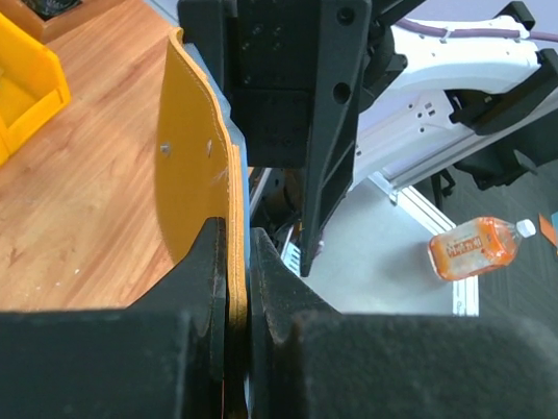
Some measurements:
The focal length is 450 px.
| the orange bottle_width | 10.1 cm |
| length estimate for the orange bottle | 20.0 cm |
